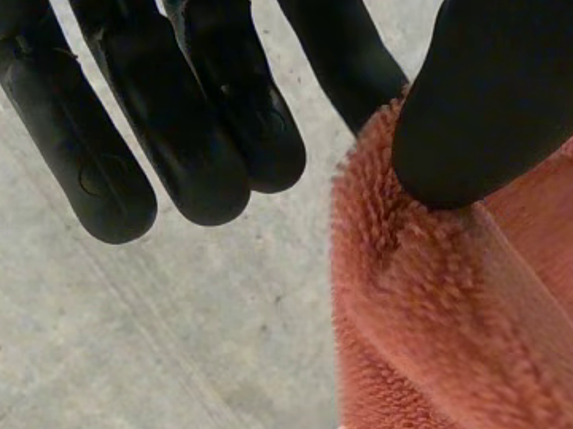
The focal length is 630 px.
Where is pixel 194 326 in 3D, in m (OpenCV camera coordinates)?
(-0.103, 0.127, 0.700)

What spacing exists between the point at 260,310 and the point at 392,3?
492 mm

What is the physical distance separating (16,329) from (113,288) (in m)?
0.105

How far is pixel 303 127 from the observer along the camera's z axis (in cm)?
80.8

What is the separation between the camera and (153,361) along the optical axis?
0.674 metres

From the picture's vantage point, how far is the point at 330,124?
0.829 meters

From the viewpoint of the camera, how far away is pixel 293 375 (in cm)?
74.0

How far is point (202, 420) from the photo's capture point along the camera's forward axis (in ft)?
2.246

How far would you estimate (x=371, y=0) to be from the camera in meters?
0.899

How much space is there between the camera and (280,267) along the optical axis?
29.91 inches

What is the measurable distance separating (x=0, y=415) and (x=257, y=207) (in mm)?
357

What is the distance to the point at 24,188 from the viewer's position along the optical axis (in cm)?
65.0

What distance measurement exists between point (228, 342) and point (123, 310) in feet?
0.412

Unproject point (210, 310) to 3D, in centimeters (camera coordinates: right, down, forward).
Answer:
(-8.7, 11.0, 71.2)

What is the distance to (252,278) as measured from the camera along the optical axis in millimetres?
741

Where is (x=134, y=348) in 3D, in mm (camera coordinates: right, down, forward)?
(-164, 145, 667)
